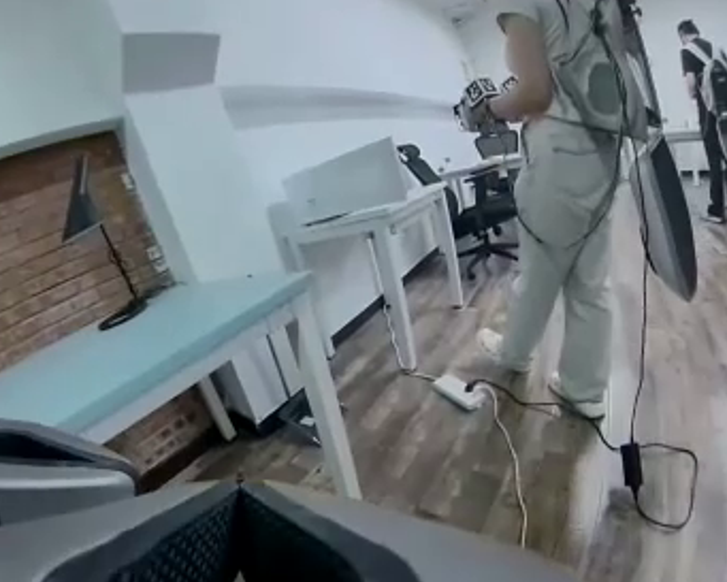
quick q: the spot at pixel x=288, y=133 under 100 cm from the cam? no
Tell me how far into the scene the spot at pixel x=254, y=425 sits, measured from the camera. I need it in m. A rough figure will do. ~1.27 m
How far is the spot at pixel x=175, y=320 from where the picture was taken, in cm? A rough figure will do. ~58 cm
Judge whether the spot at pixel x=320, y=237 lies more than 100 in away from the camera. no
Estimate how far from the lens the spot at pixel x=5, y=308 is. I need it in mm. ~601 mm
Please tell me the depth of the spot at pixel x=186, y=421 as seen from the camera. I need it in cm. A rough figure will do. ~116 cm
